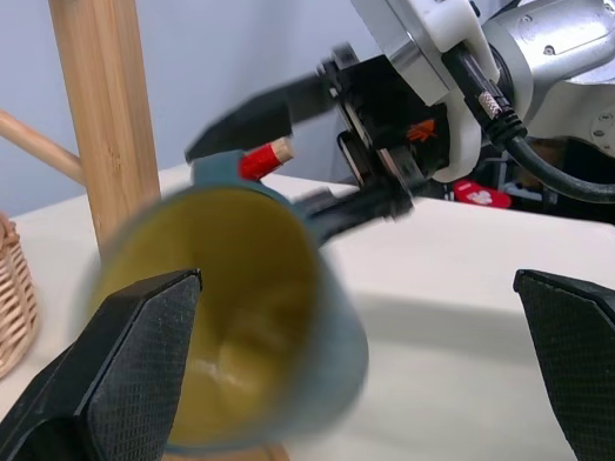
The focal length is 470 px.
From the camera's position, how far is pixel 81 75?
18.4 cm

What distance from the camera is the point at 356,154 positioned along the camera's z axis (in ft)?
0.697

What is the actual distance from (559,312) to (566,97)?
17.0cm

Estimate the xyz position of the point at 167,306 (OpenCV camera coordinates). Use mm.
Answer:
(-25, 14, 84)

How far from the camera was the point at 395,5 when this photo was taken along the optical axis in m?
0.148

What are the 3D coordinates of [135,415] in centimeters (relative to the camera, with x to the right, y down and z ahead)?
(-2.5, 2.8, 6.8)

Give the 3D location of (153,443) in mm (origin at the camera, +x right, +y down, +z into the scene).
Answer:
(-25, 34, 73)

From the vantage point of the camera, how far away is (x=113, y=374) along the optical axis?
6.3 cm

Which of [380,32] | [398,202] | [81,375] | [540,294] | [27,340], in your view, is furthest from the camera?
[27,340]

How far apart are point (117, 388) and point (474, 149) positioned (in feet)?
0.585

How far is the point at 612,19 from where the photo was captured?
20.7cm

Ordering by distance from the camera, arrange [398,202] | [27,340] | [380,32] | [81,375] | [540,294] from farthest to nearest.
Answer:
[27,340] → [398,202] → [380,32] → [540,294] → [81,375]

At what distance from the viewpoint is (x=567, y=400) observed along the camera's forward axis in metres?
0.079

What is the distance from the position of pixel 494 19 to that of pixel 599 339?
0.189m

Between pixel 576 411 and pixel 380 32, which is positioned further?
pixel 380 32

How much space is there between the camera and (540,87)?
8.17 inches

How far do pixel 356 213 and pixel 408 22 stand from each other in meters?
0.078

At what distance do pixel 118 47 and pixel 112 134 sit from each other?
1.34 inches

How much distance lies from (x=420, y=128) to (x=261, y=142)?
69mm

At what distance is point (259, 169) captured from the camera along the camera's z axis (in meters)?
0.190

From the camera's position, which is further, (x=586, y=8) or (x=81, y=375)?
(x=586, y=8)

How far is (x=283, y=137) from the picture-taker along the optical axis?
20.5 centimetres

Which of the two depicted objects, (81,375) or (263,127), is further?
(263,127)
